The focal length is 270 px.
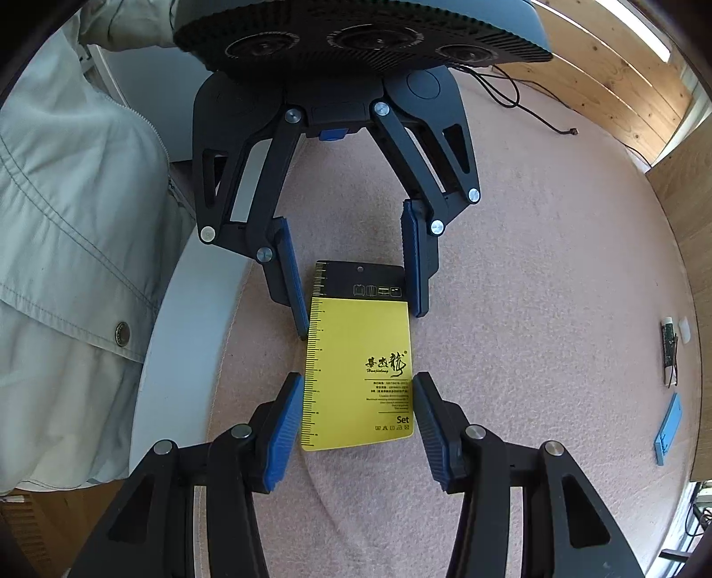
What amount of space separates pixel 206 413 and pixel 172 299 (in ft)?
0.278

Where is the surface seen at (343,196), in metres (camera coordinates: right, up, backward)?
(-0.010, 0.084, -0.193)

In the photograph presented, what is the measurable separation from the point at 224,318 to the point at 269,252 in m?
0.069

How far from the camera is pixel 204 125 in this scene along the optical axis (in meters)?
0.082

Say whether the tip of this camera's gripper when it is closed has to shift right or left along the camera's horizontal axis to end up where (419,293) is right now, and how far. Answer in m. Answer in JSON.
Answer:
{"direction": "right", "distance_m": 0.032}

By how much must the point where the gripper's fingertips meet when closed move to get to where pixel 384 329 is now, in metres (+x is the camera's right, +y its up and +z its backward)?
(0.013, 0.026, -0.011)

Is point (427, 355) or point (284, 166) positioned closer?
point (284, 166)

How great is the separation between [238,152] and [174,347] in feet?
0.428

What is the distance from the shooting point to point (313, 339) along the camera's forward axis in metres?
0.137

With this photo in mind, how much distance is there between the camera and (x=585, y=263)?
178 mm

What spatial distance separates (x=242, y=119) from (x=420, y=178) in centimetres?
8.7

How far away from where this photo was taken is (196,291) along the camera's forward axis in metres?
0.167

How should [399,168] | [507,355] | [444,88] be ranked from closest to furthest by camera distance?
[444,88], [399,168], [507,355]

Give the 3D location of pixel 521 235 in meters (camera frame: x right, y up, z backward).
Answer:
(0.130, 0.058, -0.184)

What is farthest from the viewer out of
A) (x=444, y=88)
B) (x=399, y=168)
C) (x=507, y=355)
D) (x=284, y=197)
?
(x=284, y=197)

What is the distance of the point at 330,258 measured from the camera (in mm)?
174

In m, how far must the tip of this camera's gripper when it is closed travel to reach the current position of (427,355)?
0.048

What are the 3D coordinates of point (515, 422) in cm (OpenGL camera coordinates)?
(9.7, -6.9, -13.8)

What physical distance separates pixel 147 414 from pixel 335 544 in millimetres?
147

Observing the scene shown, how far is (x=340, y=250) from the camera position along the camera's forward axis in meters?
0.176

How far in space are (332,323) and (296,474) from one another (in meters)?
0.087

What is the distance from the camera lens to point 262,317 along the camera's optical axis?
0.161m

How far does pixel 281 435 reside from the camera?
0.080 meters

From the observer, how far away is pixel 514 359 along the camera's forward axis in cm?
15.2

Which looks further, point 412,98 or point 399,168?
point 399,168

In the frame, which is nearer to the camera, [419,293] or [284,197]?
[419,293]

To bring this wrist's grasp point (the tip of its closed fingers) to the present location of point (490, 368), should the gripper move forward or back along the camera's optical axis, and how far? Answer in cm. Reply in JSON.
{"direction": "forward", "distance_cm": 2.1}
